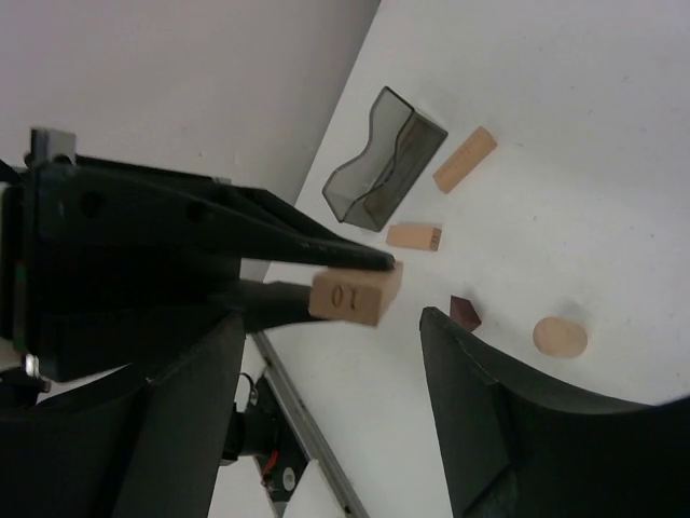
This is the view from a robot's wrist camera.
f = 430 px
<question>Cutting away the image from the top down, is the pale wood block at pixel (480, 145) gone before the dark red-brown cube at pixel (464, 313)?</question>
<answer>yes</answer>
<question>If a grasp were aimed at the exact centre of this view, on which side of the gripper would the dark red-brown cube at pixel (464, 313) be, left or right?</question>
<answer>right</answer>
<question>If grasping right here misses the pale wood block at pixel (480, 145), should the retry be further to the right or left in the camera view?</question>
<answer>right</answer>
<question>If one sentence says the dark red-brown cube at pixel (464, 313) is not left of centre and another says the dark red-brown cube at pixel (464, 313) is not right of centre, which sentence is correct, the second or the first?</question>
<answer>the first</answer>
